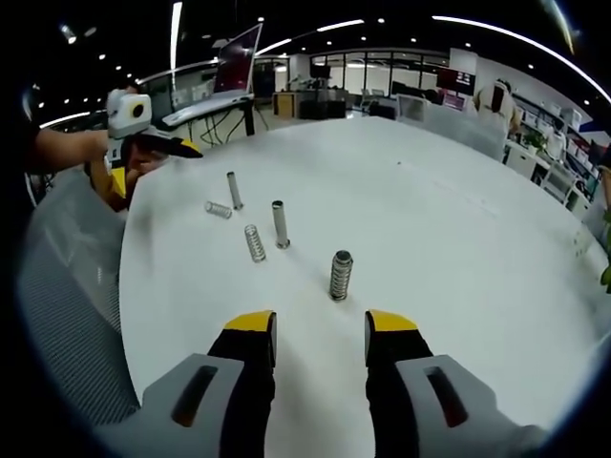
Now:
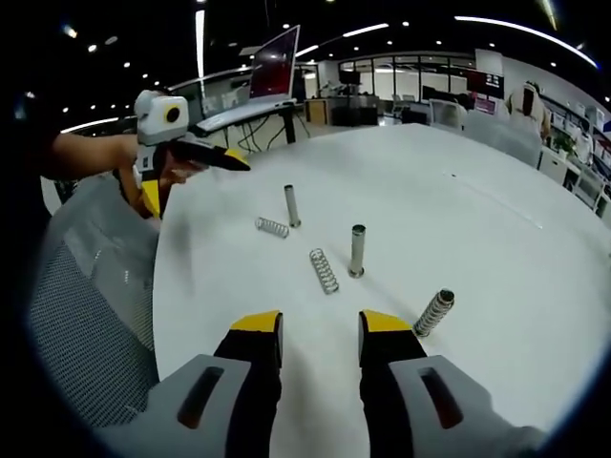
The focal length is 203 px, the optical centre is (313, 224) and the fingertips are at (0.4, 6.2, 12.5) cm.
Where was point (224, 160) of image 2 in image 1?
[181, 150]
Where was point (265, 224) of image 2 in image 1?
[214, 208]
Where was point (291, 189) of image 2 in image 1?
[233, 176]
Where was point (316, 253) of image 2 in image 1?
[249, 228]
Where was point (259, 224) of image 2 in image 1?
[207, 208]
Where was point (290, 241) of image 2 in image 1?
[233, 222]
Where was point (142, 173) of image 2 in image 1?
[112, 162]
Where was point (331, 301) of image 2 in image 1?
[260, 269]
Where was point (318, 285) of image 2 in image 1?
[250, 256]
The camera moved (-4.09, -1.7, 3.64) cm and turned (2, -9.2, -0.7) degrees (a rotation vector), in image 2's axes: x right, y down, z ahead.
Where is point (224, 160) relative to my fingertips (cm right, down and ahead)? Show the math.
In image 1: (181, 150)
Lens distortion: too large to triangulate
Estimated depth ≈ 27.3 cm
Right of the camera ≈ -13.3 cm
Down from the camera ≈ -9.6 cm
From the fingertips = (right, down, depth) - fingertips = (-13.3, -9.6, 27.3) - (0.4, 6.2, 12.5) = (-13.7, -15.8, 14.8) cm
Between the fingers? no
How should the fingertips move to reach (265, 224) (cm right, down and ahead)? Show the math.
In image 1: (214, 208)
Lens distortion: too large to triangulate
Estimated depth ≈ 27.1 cm
Right of the camera = (x - centre x) × depth / focal length = (265 - 313) × 27.1 / 203 = -6.4 cm
Down from the camera = (y - centre y) × depth / focal length = (224 - 224) × 27.1 / 203 = 0.0 cm
From the fingertips = (right, down, depth) - fingertips = (-6.4, 0.0, 27.1) - (0.4, 6.2, 12.5) = (-6.8, -6.2, 14.6) cm
Between the fingers? no
